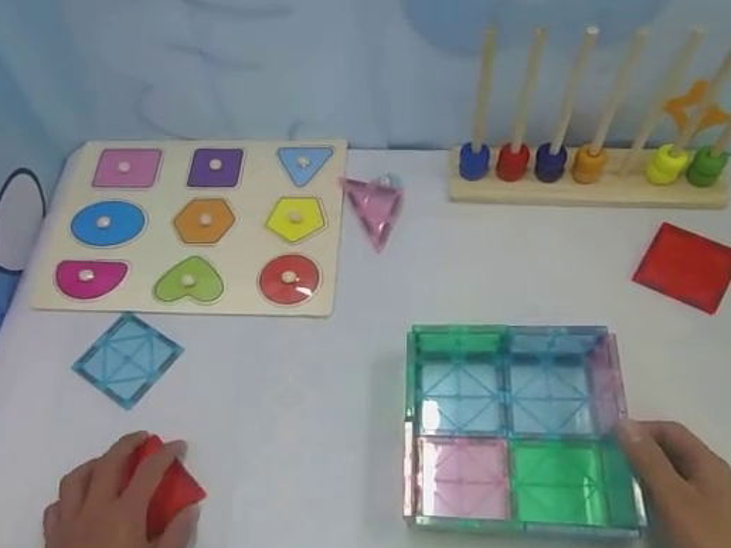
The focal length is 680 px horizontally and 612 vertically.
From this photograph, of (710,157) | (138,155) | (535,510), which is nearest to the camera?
(535,510)

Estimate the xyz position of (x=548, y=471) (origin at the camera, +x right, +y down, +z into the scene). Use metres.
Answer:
(0.146, 0.175, 0.553)

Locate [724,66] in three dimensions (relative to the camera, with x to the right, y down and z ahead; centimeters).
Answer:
(28.9, -18.5, 53.4)

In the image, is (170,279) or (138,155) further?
(138,155)

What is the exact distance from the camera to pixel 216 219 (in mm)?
693

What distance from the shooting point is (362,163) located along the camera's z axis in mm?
699

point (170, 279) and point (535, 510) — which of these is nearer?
point (535, 510)

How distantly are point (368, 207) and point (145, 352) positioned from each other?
10.33 inches

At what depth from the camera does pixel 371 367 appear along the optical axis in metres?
0.61

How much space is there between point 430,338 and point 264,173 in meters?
0.27

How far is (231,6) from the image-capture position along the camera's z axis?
555 mm

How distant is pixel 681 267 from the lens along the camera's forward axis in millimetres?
617

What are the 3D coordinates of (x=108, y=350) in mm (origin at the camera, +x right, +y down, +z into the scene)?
(-241, 79, 641)

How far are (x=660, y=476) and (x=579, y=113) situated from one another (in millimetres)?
332

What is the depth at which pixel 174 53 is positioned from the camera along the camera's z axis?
61.7cm

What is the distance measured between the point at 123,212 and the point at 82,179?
75 mm

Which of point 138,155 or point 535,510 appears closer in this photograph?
point 535,510

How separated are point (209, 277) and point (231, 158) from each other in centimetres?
15.4

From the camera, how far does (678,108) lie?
22.70 inches

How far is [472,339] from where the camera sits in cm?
58.0

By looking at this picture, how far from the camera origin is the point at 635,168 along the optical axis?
641mm

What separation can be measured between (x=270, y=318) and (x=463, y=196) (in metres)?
0.23

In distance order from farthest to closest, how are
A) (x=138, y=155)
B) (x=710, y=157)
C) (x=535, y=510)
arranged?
1. (x=138, y=155)
2. (x=710, y=157)
3. (x=535, y=510)
